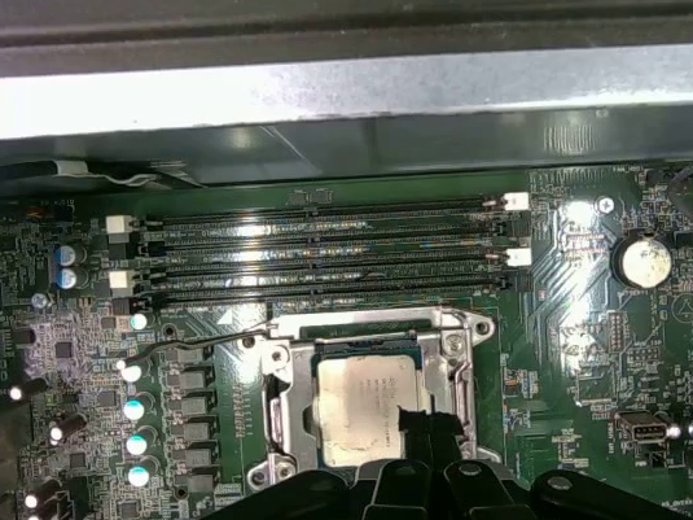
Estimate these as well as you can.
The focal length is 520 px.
Question: Coming at the coin battery at column 641, row 261 from the same side as the cpu: is that the right or left in the camera image?
Answer: Left.

Question: Suppose a gust pushed the metal-framed socket leftward in the camera's view. Would that bring it nearer to the coin battery at column 641, row 261 side to side?
Answer: No.

Question: Would the right arm have the shorter reach to the green motherboard at column 582, row 346, if arms stood at the photo's left and right edges?
Answer: Yes.

Question: Scanning the photo from top to bottom, do you reach the cpu before the coin battery at column 641, row 261?
Answer: No.

